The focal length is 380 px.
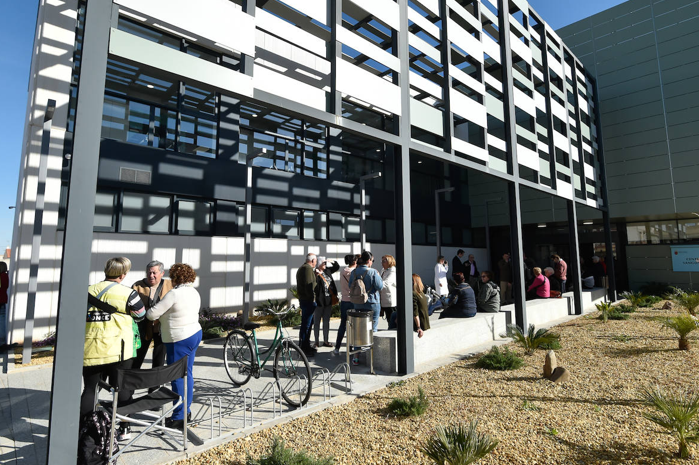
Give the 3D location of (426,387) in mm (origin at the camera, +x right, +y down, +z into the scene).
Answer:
(1083, 2192, 5423)

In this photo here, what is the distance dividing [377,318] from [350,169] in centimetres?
1039

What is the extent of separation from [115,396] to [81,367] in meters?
0.42

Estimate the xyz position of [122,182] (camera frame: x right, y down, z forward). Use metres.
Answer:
(-5.96, -1.31, 9.84)

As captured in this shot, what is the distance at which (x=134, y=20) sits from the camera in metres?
8.88

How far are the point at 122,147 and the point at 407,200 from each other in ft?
26.4

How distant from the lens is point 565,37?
735 inches

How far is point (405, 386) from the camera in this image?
5.49m

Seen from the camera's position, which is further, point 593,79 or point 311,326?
point 593,79

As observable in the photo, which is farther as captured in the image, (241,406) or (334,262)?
(334,262)

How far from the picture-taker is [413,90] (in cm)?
778

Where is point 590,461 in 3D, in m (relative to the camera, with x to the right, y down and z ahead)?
(2.10, 1.99, 3.36)

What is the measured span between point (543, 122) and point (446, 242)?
7.58 metres

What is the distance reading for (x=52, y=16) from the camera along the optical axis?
8.44 metres

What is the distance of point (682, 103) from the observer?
15432mm

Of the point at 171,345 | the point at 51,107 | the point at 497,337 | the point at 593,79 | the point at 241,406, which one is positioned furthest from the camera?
the point at 593,79

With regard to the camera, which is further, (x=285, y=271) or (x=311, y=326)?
(x=285, y=271)

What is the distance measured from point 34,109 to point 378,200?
12158 millimetres

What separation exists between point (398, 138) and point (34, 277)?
7.06 metres

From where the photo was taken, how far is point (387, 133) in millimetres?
6229

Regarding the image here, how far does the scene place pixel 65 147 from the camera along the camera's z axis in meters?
8.92

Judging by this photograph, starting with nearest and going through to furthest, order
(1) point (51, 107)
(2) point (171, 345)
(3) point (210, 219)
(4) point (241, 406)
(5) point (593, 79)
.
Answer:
1. (2) point (171, 345)
2. (4) point (241, 406)
3. (1) point (51, 107)
4. (3) point (210, 219)
5. (5) point (593, 79)

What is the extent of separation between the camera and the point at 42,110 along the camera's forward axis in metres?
8.26
